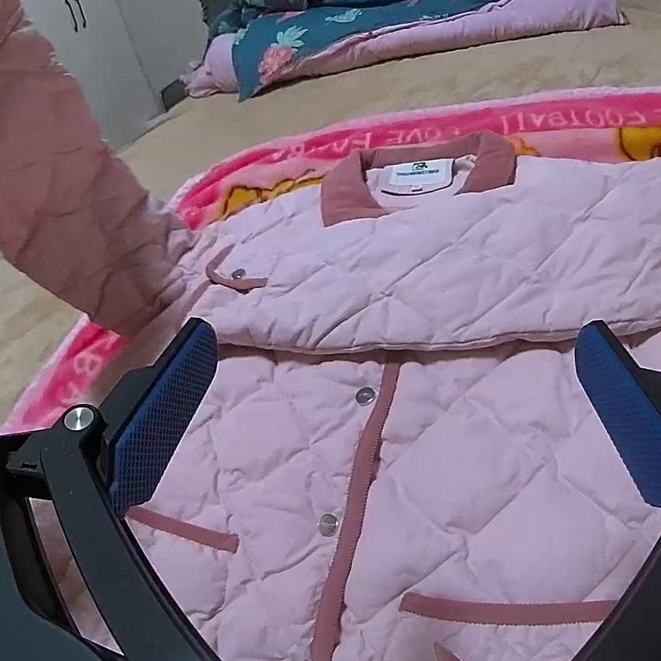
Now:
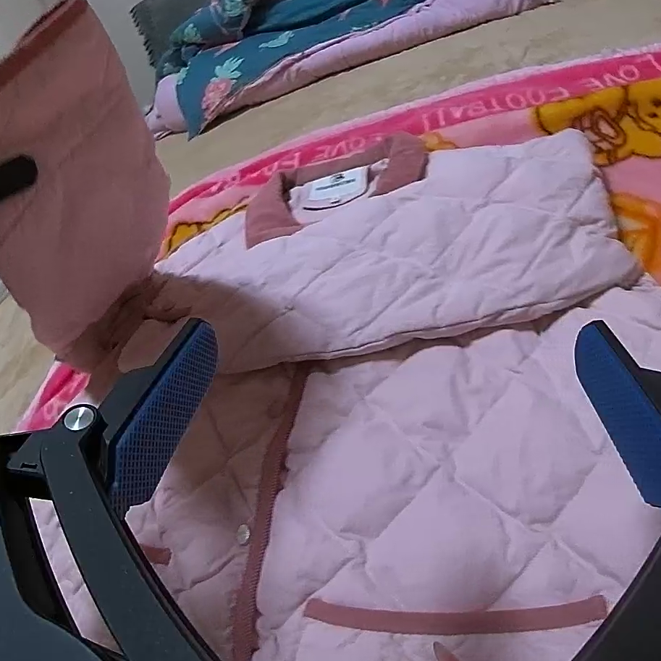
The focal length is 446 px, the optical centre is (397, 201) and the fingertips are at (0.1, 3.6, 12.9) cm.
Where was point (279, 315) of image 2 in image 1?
[375, 299]
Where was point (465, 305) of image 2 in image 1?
[573, 313]
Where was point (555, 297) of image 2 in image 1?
[653, 317]
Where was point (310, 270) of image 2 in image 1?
[409, 258]
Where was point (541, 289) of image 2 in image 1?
[641, 308]
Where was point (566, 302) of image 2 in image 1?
[660, 322]
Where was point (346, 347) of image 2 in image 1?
[451, 341]
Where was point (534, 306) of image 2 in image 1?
[634, 322]
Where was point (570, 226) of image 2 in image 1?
out of view
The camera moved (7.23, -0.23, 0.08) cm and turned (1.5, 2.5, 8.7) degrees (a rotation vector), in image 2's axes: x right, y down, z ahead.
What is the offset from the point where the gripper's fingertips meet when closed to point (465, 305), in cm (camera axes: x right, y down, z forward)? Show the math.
Match in image 1: (573, 313)
Lens distortion: too large to triangulate
Depth by eye ≈ 27.9 cm
Right of the camera ≈ 4.4 cm
Down from the camera ≈ 6.7 cm
From the fingertips = (right, down, depth) - fingertips = (4.4, 6.7, 27.9) - (0.1, 3.6, 12.9) = (4.3, 3.1, 15.0) cm
Would closing now pinch that exact spot? no
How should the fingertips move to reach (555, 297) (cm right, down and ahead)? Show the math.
Match in image 1: (653, 317)
Lens distortion: too large to triangulate
Depth by eye ≈ 26.2 cm
Right of the camera ≈ 9.9 cm
Down from the camera ≈ 6.0 cm
From the fingertips = (right, down, depth) - fingertips = (9.9, 6.0, 26.2) - (0.1, 3.6, 12.9) = (9.8, 2.4, 13.3) cm
Would closing now pinch that exact spot? no
